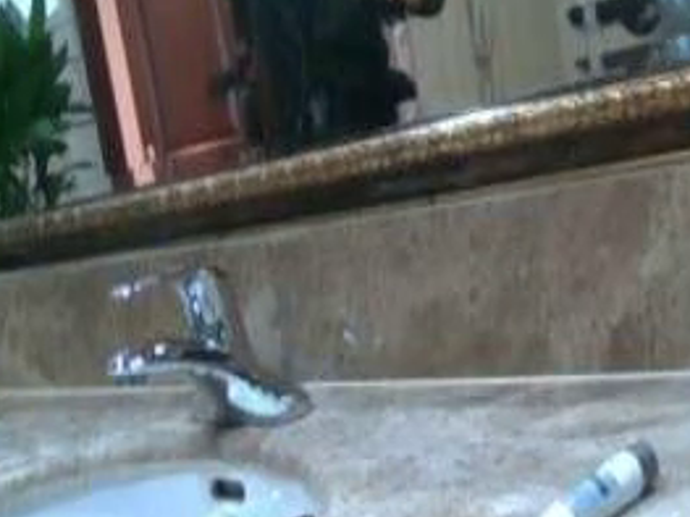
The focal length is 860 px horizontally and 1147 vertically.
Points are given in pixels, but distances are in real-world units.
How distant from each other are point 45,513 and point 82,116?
1132 millimetres

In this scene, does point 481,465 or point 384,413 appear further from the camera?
point 384,413

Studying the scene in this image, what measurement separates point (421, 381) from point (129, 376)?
0.253 m

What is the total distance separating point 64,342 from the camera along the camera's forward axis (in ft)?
3.784

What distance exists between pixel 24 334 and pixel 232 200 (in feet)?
1.446

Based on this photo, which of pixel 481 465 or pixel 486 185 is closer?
pixel 481 465

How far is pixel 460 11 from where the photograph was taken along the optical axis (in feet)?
8.770

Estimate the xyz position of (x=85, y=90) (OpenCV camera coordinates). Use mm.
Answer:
(-537, -265, 1913)

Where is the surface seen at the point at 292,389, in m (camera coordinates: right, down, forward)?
(-0.046, 0.092, 0.817)

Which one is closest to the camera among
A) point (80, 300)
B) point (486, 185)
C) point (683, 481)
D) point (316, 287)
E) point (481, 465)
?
point (683, 481)

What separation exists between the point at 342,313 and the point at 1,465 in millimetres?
380

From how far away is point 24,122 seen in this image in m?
1.452

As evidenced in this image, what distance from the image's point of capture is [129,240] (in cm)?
103.7

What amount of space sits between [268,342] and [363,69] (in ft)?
3.574

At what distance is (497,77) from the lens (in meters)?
2.465

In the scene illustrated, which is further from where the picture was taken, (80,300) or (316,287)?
(80,300)

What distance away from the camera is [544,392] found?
2.257 feet

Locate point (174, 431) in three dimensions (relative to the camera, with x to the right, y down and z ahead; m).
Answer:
(-0.167, 0.130, 0.893)

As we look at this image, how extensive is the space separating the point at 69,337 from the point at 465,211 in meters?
0.610

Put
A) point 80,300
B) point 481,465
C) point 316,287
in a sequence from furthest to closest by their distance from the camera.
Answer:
1. point 80,300
2. point 316,287
3. point 481,465

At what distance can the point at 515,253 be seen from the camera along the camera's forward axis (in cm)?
71.6

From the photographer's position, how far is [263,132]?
5.967 ft

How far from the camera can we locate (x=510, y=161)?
0.704 m
